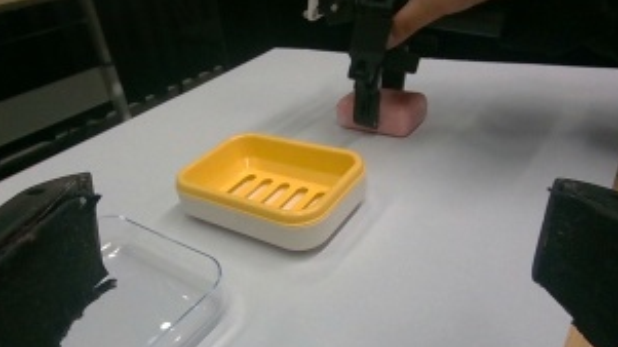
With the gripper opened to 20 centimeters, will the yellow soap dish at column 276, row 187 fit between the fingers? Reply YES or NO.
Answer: YES
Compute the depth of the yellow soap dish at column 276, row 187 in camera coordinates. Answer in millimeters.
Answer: 359 millimeters
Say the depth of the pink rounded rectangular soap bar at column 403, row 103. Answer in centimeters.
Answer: 41.9 centimeters
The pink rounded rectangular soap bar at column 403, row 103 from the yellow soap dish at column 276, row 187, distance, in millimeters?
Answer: 155 millimeters
